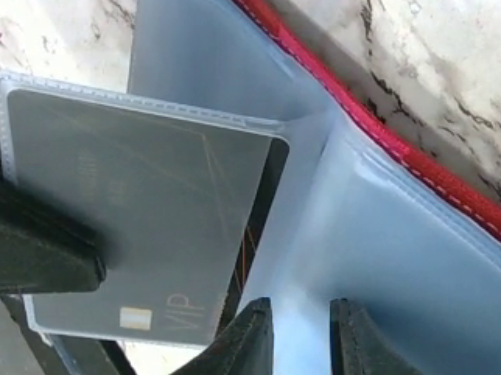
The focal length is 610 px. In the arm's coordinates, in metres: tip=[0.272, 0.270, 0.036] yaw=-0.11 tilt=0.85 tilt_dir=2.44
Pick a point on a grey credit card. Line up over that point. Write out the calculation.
Grey credit card: pixel (153, 213)
Going straight down, the gripper lands at: (326, 301)
Gap right in the image ≈ -0.027 m
Gap up in the image ≈ 0.026 m
Image right, in the arm's axes = (cos(yaw), sin(yaw)) = (cos(-0.11), sin(-0.11)) = (0.994, -0.110)
Image up, in the arm's axes = (-sin(yaw), cos(yaw)) = (0.110, 0.994)
Move = gap right × image right + gap up × image up = -0.027 × (0.994, -0.110) + 0.026 × (0.110, 0.994) = (-0.024, 0.029) m
Goal = tip + move = (0.272, 0.270) + (-0.024, 0.029) = (0.248, 0.299) m
Distance to move = √((-0.024)² + 0.029²) = 0.038 m
Already lined up (within 0.02 m)? 0.038 ≥ 0.02, so no
